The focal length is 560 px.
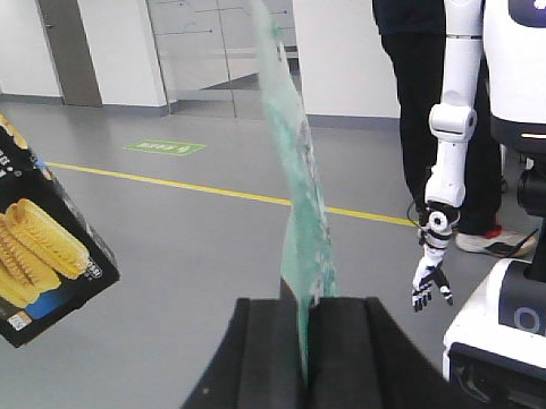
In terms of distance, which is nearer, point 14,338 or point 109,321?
point 14,338

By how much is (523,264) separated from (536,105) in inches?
16.87

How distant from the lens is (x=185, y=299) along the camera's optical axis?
2.251 metres

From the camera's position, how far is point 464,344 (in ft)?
4.371

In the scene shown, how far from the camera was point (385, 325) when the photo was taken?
10.1 cm

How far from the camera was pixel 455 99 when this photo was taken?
1.269 meters

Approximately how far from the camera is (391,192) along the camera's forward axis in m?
2.985

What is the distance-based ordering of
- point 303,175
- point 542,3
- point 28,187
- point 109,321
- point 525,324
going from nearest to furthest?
point 303,175 < point 28,187 < point 542,3 < point 525,324 < point 109,321

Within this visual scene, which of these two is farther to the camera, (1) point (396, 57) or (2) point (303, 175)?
(1) point (396, 57)

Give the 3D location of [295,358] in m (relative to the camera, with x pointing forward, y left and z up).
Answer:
(0.094, -0.004, -0.026)

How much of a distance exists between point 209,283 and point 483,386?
129.5cm

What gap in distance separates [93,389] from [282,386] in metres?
1.901

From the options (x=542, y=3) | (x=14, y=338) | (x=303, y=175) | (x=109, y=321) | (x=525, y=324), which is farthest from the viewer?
(x=109, y=321)

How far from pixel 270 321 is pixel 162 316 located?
213.3cm

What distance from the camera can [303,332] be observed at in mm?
103

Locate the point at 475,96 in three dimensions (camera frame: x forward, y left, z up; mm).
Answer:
(1213, -447, 239)

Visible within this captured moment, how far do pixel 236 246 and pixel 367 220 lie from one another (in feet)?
2.100

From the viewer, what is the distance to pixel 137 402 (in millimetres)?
1727

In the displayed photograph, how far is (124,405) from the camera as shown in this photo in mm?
1727

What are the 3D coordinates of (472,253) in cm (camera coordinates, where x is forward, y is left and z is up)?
(225.7, -81.6, -20.0)

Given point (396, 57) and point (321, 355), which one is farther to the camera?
point (396, 57)

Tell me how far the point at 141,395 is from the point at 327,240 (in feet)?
5.815

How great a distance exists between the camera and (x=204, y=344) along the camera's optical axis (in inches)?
76.63
